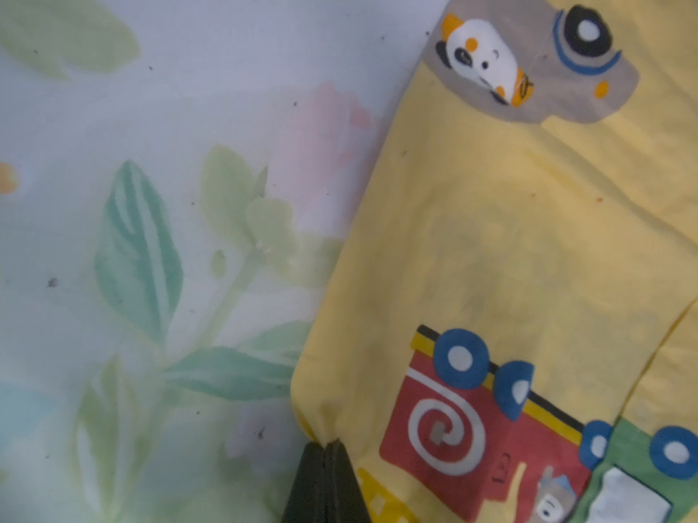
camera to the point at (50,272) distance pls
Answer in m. about 0.077 m
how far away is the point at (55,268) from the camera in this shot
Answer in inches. about 3.1 in
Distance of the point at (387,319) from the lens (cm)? about 9.9 cm
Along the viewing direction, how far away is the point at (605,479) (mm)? about 115 mm
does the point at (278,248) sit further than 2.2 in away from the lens yes
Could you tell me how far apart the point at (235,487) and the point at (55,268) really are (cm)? about 8.3 cm
